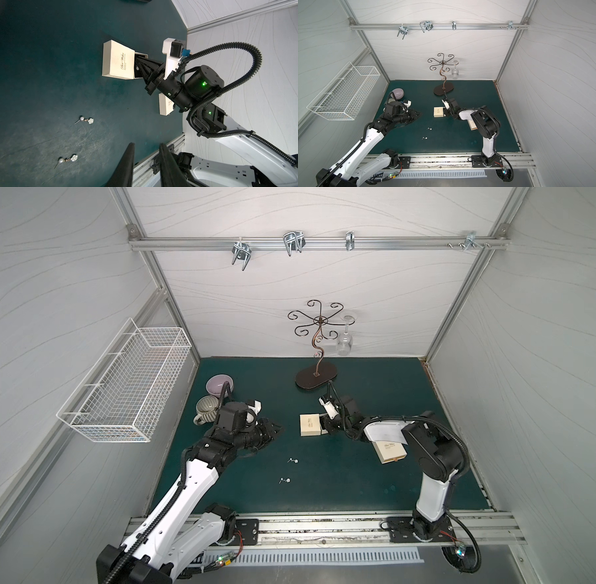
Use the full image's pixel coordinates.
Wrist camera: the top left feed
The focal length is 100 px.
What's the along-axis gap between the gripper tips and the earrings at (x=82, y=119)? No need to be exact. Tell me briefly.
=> Roughly 0.12 metres.
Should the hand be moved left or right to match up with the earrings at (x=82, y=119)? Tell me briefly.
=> Left, that's it.
